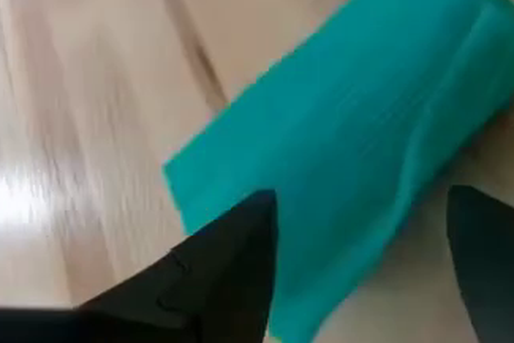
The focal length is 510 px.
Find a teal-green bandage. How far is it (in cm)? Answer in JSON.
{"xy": [340, 133], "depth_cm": 13.9}
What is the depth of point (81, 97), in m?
0.27
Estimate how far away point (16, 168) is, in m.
0.29
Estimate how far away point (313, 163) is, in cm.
14.1
